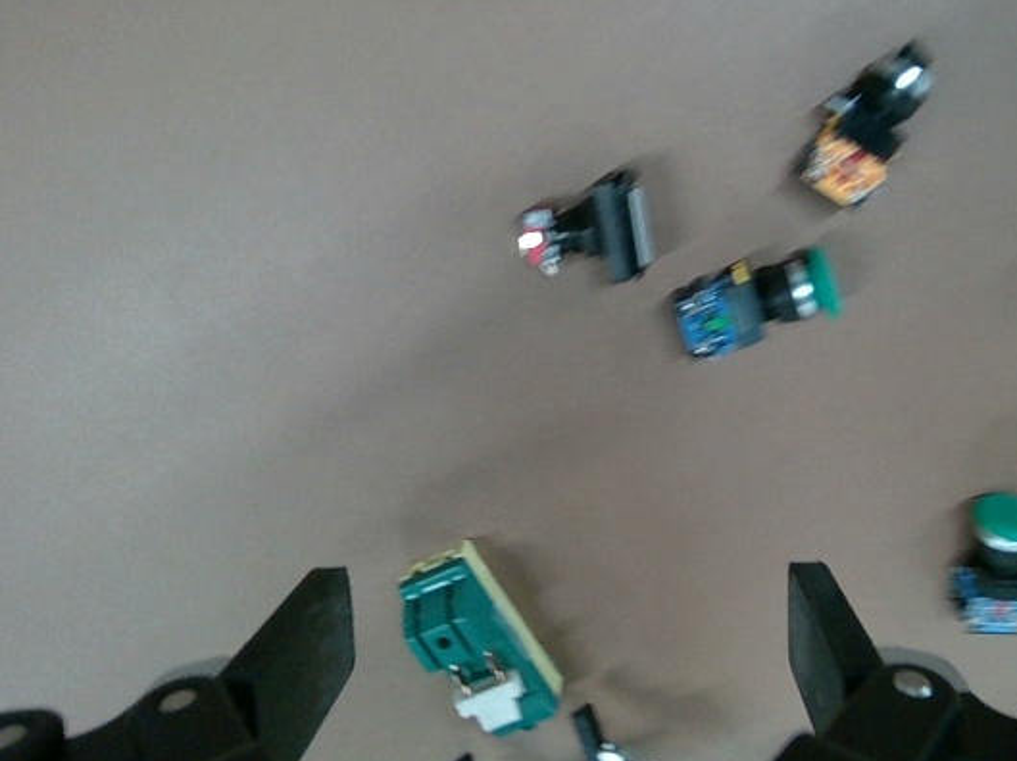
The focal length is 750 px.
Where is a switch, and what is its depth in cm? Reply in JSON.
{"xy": [477, 635], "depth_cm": 41.0}
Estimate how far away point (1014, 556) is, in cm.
40.5
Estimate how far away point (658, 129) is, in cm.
36.6
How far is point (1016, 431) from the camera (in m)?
0.412
